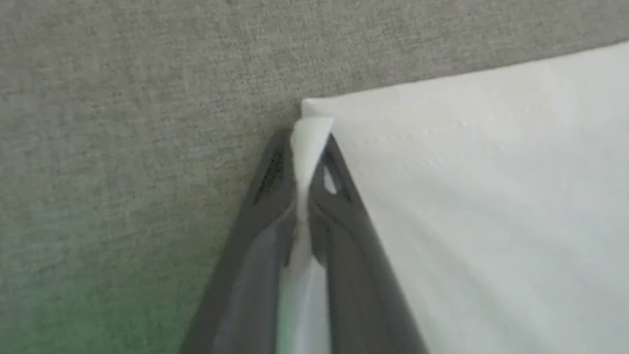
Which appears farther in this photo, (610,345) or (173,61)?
(610,345)

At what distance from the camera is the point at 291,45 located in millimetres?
97

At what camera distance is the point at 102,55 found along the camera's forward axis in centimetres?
8.3

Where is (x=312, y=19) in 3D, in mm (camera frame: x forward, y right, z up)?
(98, 0, 39)

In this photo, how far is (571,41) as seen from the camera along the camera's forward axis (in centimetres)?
11.8

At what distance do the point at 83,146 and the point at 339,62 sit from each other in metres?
0.061

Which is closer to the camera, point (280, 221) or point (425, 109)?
point (280, 221)

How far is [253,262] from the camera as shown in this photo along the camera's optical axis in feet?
0.234

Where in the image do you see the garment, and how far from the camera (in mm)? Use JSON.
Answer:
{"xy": [593, 203], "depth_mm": 123}

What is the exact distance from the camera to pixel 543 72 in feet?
0.386

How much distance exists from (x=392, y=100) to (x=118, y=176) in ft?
0.220

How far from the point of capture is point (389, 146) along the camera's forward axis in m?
0.106

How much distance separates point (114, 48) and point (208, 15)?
2.2 centimetres

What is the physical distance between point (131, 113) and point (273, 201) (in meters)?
0.036

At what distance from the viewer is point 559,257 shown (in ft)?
0.391

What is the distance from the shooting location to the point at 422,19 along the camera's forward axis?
10.7 cm

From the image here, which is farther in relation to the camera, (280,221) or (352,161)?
(352,161)

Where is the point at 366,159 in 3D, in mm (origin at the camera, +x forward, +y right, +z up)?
(105, 13, 5)
